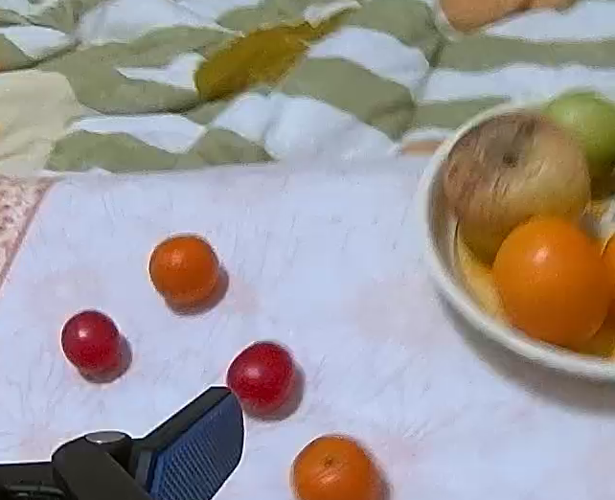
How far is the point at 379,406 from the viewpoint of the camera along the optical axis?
0.321 meters

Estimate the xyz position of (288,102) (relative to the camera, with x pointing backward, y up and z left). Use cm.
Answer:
(-72.3, 14.9, 2.1)

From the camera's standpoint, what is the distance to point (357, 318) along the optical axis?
0.358 metres

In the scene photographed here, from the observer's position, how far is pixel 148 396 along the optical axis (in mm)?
345

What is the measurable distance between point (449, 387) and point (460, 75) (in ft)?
1.893

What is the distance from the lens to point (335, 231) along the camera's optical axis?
400 millimetres

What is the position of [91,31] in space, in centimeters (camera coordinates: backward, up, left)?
(-99.7, 31.7, 32.8)

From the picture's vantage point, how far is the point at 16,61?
0.975m

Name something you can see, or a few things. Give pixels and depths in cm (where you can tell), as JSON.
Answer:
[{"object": "wrinkled apple", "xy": [515, 180], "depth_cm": 31.9}, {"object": "cream bowl", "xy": [609, 353]}]

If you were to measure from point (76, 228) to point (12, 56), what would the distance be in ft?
2.191

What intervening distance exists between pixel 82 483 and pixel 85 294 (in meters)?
0.329

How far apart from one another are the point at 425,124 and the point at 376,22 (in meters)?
0.154

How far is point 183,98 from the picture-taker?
0.839 meters

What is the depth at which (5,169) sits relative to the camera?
825 millimetres

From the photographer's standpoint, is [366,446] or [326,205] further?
[326,205]

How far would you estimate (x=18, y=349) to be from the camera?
1.243 ft

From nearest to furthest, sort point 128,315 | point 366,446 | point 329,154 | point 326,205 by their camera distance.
point 366,446
point 128,315
point 326,205
point 329,154

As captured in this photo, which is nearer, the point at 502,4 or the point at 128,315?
the point at 128,315
